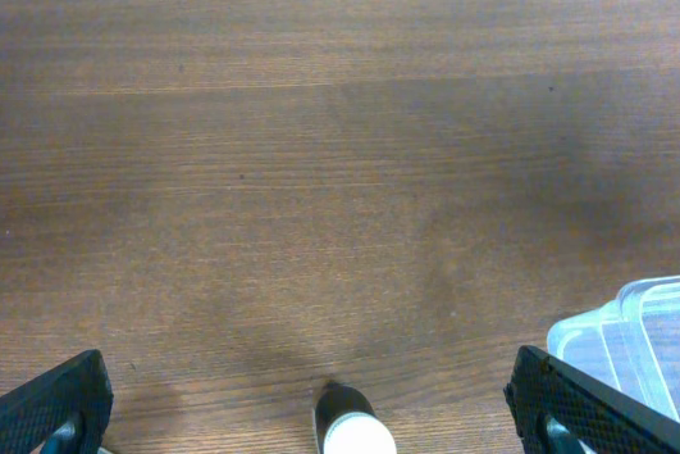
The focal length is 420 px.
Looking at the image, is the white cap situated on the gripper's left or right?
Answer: My answer: right.
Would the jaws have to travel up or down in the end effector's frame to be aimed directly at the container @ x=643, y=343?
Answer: It's down.
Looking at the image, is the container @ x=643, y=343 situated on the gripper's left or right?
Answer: My answer: right.
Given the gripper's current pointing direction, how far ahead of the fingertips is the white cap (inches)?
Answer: Roughly 1.9 inches ahead of the tips.
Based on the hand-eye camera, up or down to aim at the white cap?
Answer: The gripper should go down.
